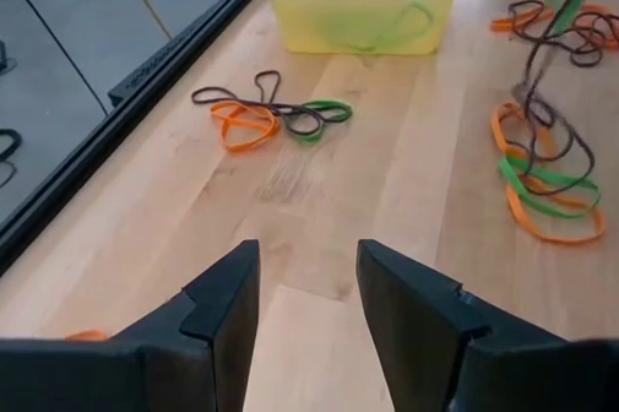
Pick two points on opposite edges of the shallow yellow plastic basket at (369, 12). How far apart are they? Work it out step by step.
Real size: about 17.3 cm
Opposite edges: (275, 12), (449, 12)
Apparent size = 449 - 275 = 174 px
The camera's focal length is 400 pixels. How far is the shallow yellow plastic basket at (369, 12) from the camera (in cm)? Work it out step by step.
Distance = focal length * real size / apparent size = 400 * 17.3 / 174 = 39.8 cm
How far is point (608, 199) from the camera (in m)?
0.28
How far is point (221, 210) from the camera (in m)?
0.32
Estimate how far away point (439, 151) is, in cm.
32.7
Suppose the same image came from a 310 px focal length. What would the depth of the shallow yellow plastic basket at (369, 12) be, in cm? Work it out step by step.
Distance = focal length * real size / apparent size = 310 * 17.3 / 174 = 30.8 cm
